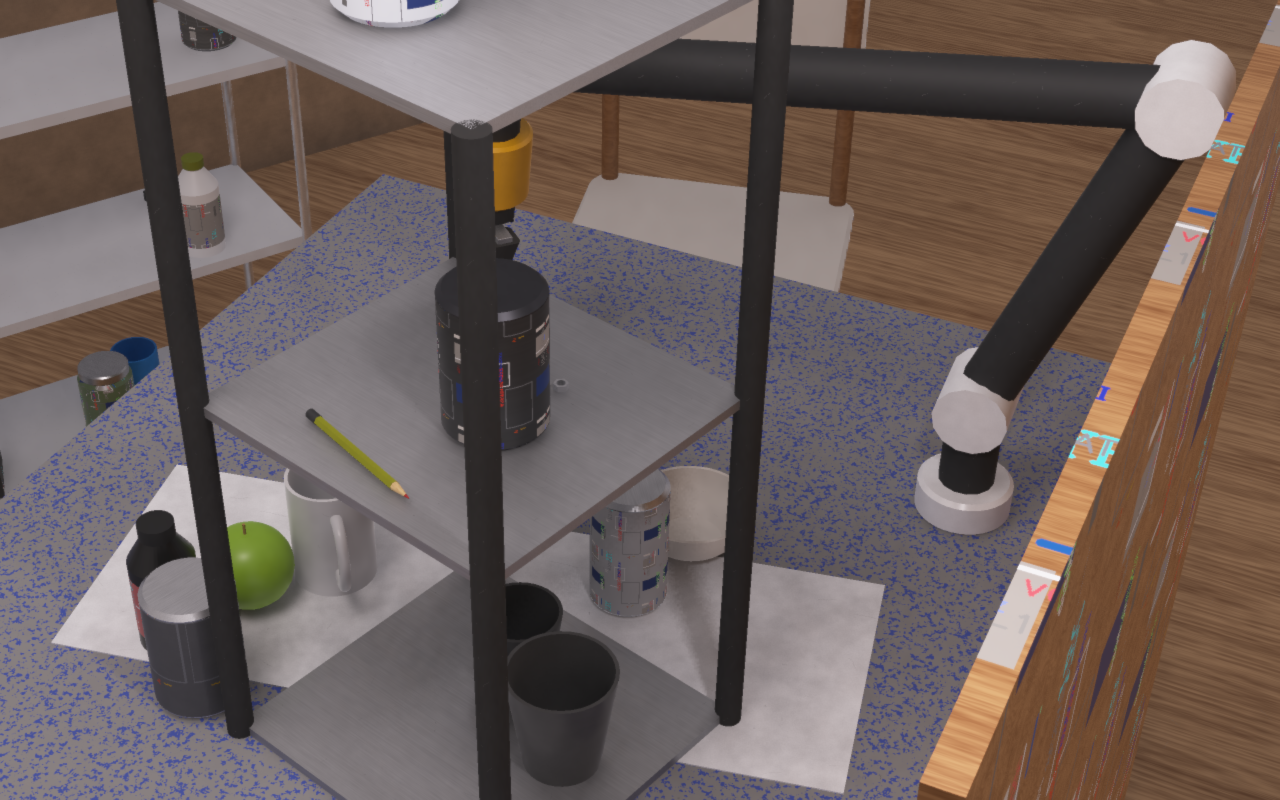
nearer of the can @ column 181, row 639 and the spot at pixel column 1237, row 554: The can @ column 181, row 639
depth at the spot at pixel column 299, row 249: 2.07 metres
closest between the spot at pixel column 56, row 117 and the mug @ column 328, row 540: The mug @ column 328, row 540
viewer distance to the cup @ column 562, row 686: 1.46 metres
